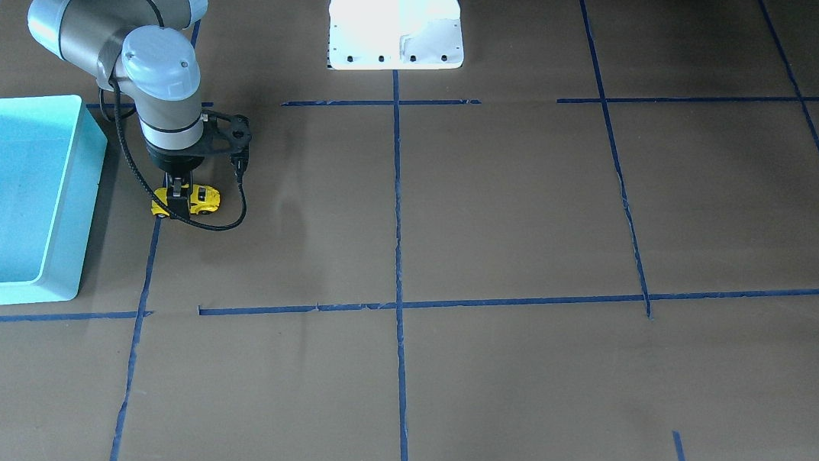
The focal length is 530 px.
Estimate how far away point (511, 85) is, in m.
1.02
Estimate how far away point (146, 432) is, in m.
0.75
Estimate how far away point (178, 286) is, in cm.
83.4
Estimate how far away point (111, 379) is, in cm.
77.5
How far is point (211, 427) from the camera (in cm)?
75.1
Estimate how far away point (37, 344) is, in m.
0.79
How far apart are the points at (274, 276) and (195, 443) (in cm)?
26.2
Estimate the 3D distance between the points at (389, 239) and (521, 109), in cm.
37.0
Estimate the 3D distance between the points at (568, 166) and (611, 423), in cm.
44.6
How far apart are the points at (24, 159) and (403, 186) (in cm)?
65.3
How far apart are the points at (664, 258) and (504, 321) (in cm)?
29.8
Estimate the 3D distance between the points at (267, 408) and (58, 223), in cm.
40.8
